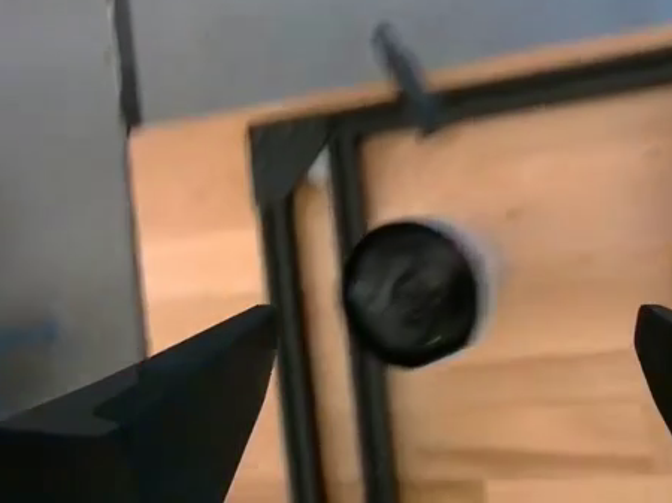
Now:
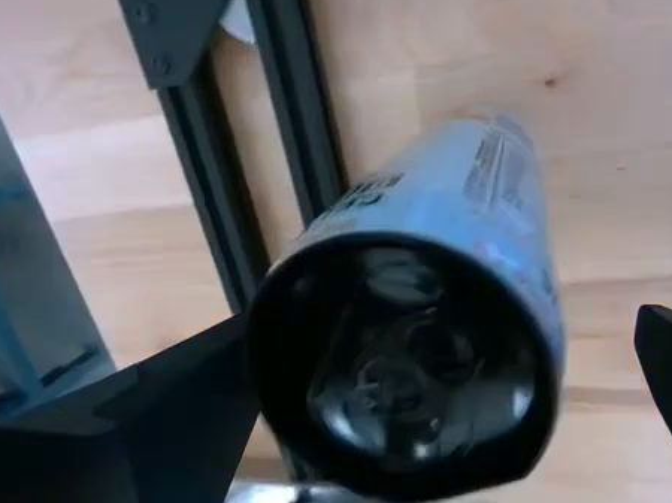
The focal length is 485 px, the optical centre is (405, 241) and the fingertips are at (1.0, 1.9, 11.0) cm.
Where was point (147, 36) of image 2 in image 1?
[260, 177]
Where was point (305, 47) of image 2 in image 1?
[356, 189]
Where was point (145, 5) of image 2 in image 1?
[266, 159]
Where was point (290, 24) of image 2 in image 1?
[351, 175]
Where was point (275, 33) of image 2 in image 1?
[342, 179]
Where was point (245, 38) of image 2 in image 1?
[318, 183]
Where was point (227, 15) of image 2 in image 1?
[310, 170]
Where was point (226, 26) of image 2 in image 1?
[308, 176]
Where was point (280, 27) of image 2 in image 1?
[345, 176]
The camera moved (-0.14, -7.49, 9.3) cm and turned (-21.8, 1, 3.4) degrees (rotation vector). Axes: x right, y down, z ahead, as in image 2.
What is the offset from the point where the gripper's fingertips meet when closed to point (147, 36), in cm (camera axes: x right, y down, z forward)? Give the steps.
In image 1: (260, 177)
Lens distortion: small
With the camera's turn undone = (260, 177) rotated by (21.8, -1, -3.4) degrees = (221, -21)
Parallax in x = 221 - 147 = 74 px
Pixels from centre = 221 - 405 = -184 px
Depth = (focal length * move right - pixels from centre * move ahead) / parallax = (485 * (-0.14) - (-184) * 9.3) / 74 = (-67.9 - (-1711.2)) / 74 = 1643.3 / 74 = 22.2 cm
Right of the camera ≈ -12.0 cm
Down from the camera ≈ -9.5 cm
Offset = (right, down, depth) - fingertips = (-12.0, -9.5, 22.2) - (1.0, 1.9, 11.0) = (-13.0, -11.4, 11.2) cm
If I closed now, would that point be between the fingertips? no
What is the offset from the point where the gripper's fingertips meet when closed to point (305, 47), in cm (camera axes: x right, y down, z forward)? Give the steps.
In image 1: (356, 189)
Lens distortion: small
With the camera's turn undone = (356, 189) rotated by (21.8, -1, -3.4) degrees = (331, -12)
Parallax in y = -12 - 47 = -59 px
Pixels from centre = -12 - 241 = -253 px
Depth = (focal length * move down - pixels from centre * move ahead) / parallax = (485 * (-7.49) - (-253) * 9.3) / (-59) = (-3632.65 - (-2352.9)) / (-59) = -1279.75 / (-59) = 21.7 cm
Right of the camera = (x - centre x) * depth / focal length = (305 - 405) * 21.7 / 485 = -4.5 cm
Down from the camera = (y - centre y) * depth / focal length = (47 - 241) * 21.7 / 485 = -8.7 cm
Offset = (right, down, depth) - fingertips = (-4.5, -8.7, 21.7) - (1.0, 1.9, 11.0) = (-5.5, -10.6, 10.7) cm
If I closed now, would that point be between the fingertips? no
